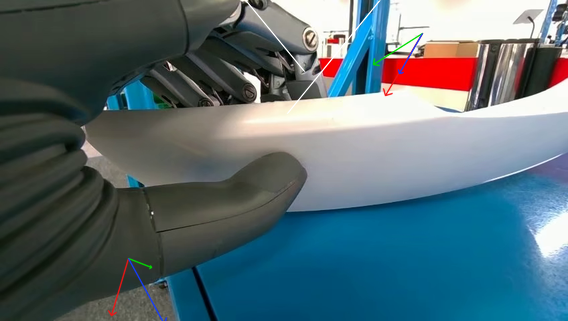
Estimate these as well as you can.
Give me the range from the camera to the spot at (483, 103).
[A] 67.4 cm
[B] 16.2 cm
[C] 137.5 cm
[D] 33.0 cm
[D] 33.0 cm
